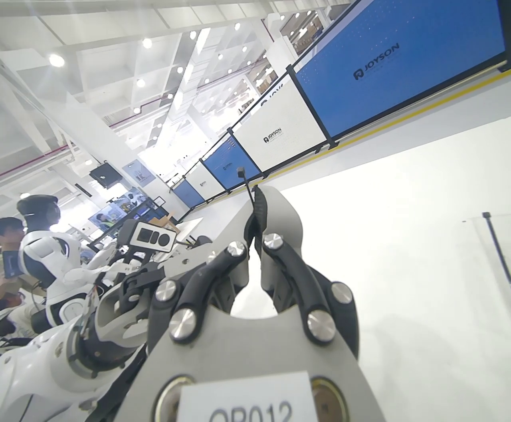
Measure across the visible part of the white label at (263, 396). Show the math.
Actual size ≈ 3.2 cm
Edge pixels: (180, 396), (312, 396)
Apparent size = 312 − 180 = 132 px
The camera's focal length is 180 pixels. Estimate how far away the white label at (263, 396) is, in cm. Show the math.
Depth = focal length × actual size ÷ apparent size = 180 × 3.2 ÷ 132 = 4.4 cm
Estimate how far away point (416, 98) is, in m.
1.75
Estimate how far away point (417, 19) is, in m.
1.41
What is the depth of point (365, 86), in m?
1.86
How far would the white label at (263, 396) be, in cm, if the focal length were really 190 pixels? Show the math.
Depth = focal length × actual size ÷ apparent size = 190 × 3.2 ÷ 132 = 4.6 cm
